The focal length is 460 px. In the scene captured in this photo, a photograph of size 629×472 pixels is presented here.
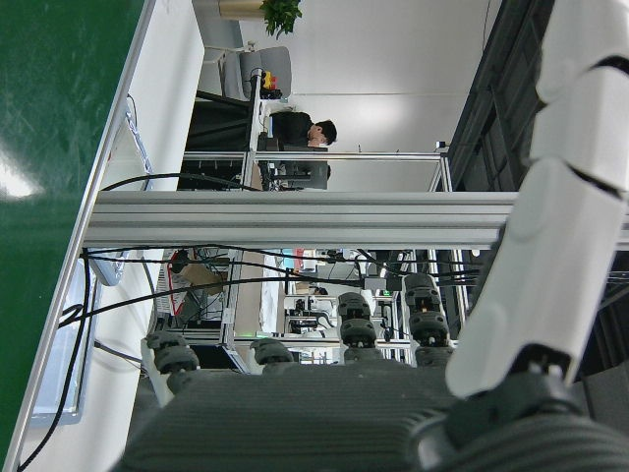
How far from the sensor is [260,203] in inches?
20.46

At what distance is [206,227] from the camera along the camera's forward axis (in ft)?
1.679

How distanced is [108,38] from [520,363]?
1.405ft

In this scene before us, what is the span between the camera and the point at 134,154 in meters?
0.896

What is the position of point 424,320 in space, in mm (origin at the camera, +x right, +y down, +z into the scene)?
(63, 47, 266)

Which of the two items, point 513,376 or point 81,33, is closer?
point 513,376

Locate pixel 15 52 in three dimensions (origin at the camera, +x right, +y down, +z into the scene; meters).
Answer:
(-0.181, -0.112, 0.272)

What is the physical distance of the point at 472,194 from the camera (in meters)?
0.516

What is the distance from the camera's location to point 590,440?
7.8 centimetres

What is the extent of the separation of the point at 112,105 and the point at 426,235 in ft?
1.118

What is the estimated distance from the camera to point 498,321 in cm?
9.1

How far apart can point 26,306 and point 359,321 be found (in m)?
0.215

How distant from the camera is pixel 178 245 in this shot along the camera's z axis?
514 millimetres

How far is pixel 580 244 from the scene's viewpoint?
0.087 meters

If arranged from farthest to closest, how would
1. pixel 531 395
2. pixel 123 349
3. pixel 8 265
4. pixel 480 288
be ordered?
pixel 123 349 → pixel 8 265 → pixel 480 288 → pixel 531 395

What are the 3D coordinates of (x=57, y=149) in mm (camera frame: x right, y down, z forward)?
(-183, -63, 322)

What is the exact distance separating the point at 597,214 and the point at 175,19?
1.508 metres

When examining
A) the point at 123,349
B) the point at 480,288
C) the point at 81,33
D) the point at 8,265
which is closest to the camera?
the point at 480,288

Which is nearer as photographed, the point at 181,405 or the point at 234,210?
the point at 181,405

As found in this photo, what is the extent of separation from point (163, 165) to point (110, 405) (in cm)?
63.3

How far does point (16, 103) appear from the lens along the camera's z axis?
0.899 feet

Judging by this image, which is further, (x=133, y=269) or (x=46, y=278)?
(x=133, y=269)
